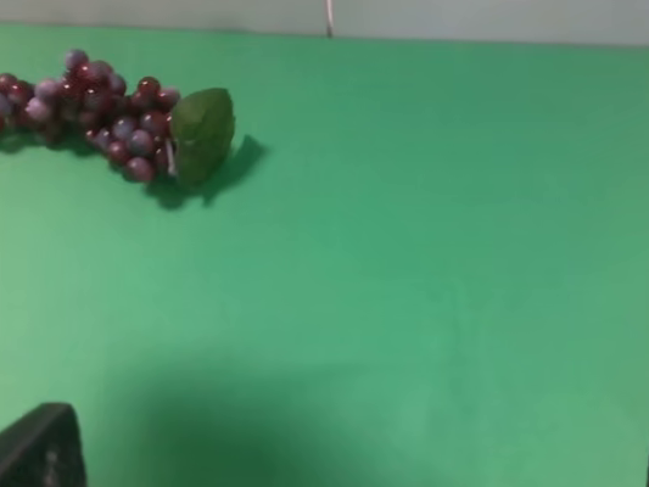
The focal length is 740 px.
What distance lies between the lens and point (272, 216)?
554 mm

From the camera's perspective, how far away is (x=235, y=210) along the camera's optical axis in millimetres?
560

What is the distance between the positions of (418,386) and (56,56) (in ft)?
1.476

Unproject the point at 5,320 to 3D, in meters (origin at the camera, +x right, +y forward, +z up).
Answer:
(-0.215, 0.509, -0.052)

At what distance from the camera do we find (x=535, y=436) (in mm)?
438

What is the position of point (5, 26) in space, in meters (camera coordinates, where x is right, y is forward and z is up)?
(-0.300, 0.709, 0.205)

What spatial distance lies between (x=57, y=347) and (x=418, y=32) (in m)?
0.401

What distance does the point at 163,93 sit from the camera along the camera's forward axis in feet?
1.847

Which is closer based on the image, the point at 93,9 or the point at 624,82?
the point at 624,82

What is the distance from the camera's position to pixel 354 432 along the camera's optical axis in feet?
1.463

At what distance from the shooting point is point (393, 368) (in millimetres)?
471

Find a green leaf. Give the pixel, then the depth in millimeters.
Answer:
(202, 132), 530 millimeters

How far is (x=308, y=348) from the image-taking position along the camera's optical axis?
48.3 centimetres

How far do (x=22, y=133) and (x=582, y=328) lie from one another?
1.495ft

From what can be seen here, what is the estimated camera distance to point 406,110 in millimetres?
615

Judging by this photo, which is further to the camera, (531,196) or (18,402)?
(531,196)

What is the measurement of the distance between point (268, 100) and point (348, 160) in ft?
0.326

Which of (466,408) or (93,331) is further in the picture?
(93,331)
